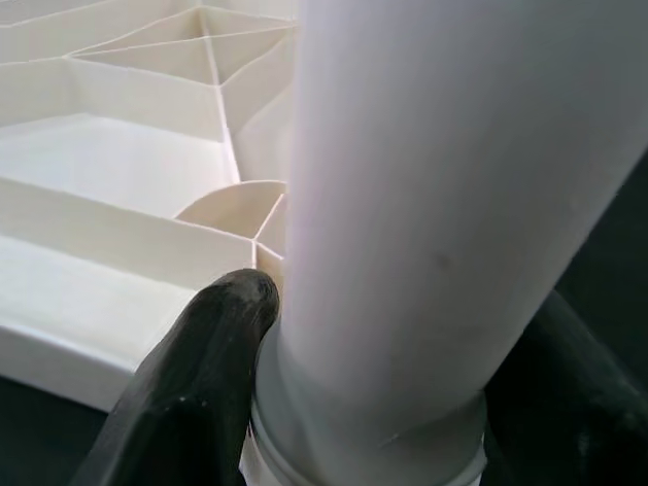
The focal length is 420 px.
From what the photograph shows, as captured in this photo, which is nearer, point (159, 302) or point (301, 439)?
point (301, 439)

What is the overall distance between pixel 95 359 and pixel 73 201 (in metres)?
0.068

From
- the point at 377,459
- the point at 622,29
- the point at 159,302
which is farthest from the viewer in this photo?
the point at 159,302

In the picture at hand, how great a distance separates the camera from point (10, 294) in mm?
155

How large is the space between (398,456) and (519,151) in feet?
0.153

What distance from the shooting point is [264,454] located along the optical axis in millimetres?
66

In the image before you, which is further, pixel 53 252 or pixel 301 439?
pixel 53 252

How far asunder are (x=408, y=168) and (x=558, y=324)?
0.036 m

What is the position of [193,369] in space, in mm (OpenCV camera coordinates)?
(-18, 18, 58)

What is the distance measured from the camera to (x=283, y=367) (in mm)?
65

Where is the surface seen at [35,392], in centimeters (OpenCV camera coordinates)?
(-9.6, 5.0, 13.9)

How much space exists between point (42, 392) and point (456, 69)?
0.160 m

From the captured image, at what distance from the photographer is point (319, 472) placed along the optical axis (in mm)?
63

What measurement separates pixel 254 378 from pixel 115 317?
4.03 inches

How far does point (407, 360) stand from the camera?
5.3 cm

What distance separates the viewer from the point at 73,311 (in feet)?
0.493

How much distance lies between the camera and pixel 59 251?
6.73 inches

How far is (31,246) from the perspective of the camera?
173 millimetres

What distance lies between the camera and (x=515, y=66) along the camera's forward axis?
3.9 cm

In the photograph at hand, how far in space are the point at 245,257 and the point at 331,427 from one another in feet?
0.264

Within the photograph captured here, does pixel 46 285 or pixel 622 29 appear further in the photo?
pixel 46 285

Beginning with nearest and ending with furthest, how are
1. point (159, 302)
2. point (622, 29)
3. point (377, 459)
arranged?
point (622, 29) < point (377, 459) < point (159, 302)

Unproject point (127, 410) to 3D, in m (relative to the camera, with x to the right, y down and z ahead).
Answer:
(-0.027, 0.023, 0.057)
